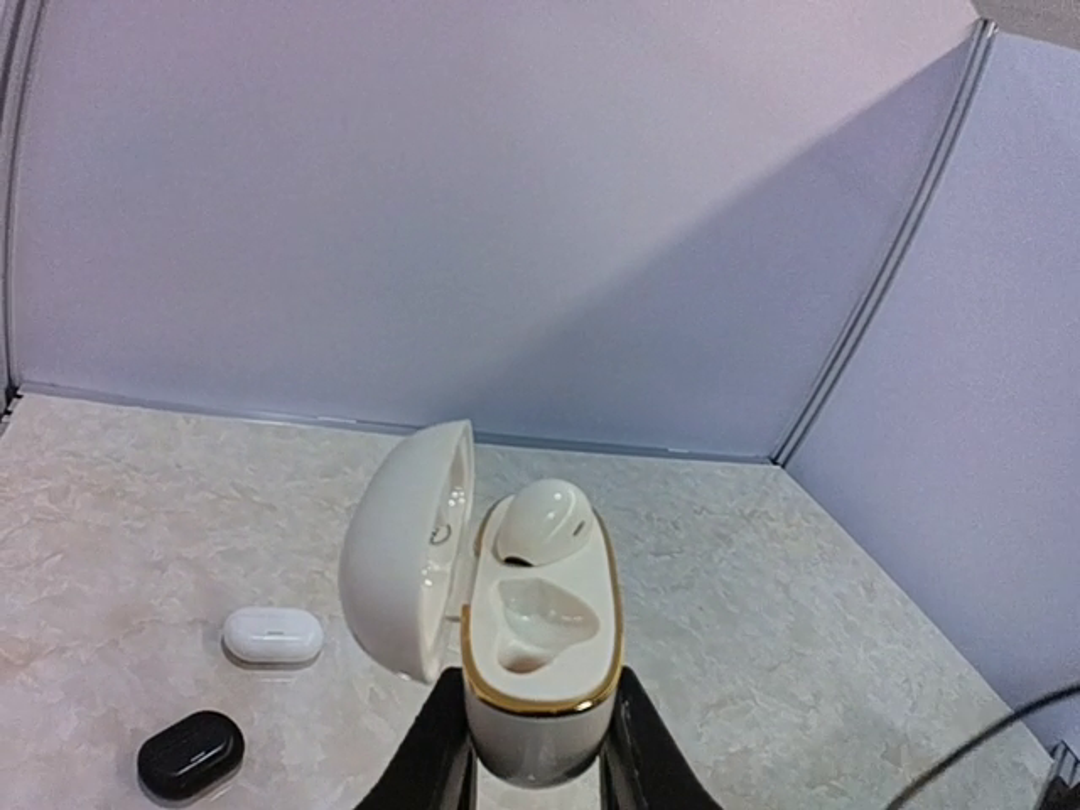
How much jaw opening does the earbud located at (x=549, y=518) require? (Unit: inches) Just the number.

0.5

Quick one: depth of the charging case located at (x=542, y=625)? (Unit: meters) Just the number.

0.077

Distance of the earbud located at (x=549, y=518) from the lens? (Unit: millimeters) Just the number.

89

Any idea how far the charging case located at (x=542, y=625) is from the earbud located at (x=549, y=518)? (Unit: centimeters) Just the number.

1.8

